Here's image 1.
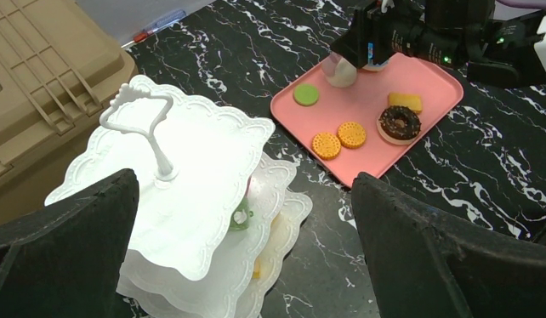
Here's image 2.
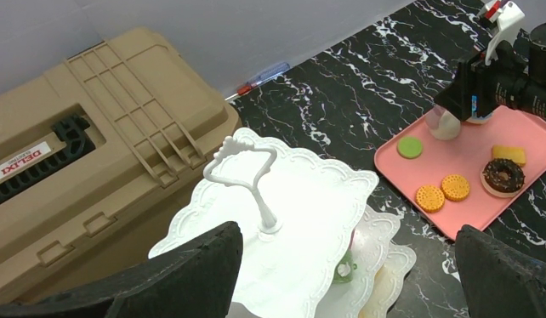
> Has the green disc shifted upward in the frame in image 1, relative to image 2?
yes
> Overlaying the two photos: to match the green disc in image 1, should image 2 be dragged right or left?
left
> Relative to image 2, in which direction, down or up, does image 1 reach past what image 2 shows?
down
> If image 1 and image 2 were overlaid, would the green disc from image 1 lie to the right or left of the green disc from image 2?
left
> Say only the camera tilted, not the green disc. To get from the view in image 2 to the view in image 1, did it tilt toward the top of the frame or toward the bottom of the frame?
toward the bottom of the frame
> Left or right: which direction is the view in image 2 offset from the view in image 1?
left
